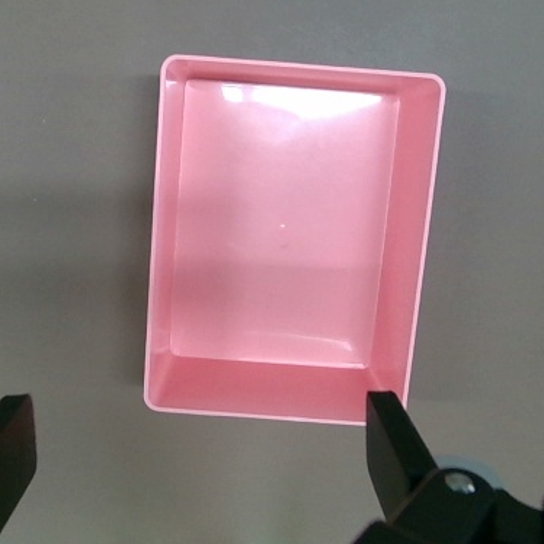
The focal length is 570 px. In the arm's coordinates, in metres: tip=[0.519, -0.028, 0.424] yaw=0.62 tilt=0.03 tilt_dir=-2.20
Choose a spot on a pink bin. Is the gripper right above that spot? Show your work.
Pink bin: at (297, 166)
Where the gripper would land: (235, 202)
Offset right in the picture ≈ 0.064 m
Offset up in the picture ≈ 0.038 m
Picture right, in the arm's axes = (cos(yaw), sin(yaw)) = (cos(0.62), sin(0.62)) = (0.814, 0.581)
Picture up, in the arm's axes = (-sin(yaw), cos(yaw)) = (-0.581, 0.814)
Move = offset right × picture right + offset up × picture up = 0.064 × (0.814, 0.581) + 0.038 × (-0.581, 0.814) = (0.030, 0.068) m
New position = tip + move = (0.519, -0.028) + (0.030, 0.068) = (0.549, 0.040) m
Length of the move = √(0.030² + 0.068²) = 0.074 m
Lined up (within 0.02 m)? 0.074 ≥ 0.02, so no
